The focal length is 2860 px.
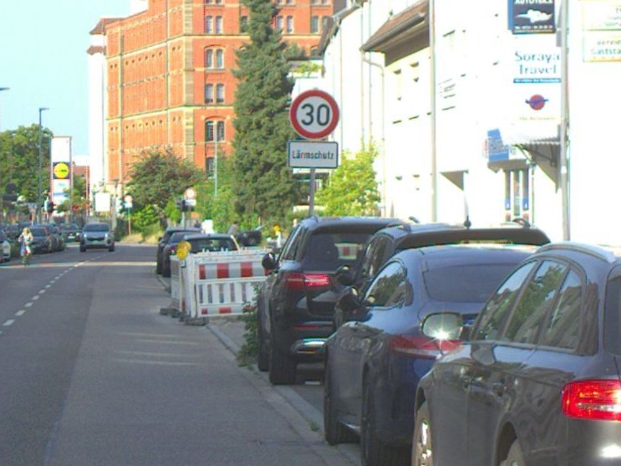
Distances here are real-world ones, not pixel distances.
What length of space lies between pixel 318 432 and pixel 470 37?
42.9 m

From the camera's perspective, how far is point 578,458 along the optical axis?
11042 millimetres

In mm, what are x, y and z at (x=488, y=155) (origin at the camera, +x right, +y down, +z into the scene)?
(3697, -1616, 60121)

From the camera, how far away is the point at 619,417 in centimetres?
1090

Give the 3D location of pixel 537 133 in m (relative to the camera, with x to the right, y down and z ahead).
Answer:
(3.62, -1.58, 46.24)

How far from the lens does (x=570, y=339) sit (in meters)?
11.8

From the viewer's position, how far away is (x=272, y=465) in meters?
18.1

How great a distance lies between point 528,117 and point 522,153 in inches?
223

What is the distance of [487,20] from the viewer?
60.1 metres

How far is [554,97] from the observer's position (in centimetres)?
4606

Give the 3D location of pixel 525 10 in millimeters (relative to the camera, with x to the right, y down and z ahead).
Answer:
(4075, -4196, 54826)

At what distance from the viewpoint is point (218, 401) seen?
80.3 ft

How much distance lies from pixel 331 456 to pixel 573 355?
7748mm

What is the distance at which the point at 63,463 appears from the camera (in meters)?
18.0

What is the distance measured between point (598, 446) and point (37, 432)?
33.1ft

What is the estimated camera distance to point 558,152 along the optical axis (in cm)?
4969
